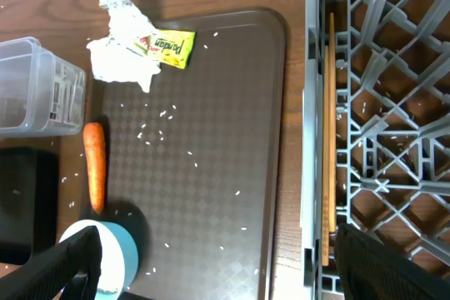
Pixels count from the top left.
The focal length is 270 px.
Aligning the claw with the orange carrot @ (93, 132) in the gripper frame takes 19.1 cm to the left and 7.4 cm down.
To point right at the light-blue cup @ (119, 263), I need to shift 12.9 cm to the left and 20.4 cm down.
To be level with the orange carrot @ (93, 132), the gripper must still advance 30.5 cm.
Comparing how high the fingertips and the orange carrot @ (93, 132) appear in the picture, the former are lower.
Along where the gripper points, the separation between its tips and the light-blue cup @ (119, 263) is 17.8 cm.
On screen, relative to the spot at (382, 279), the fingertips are higher.
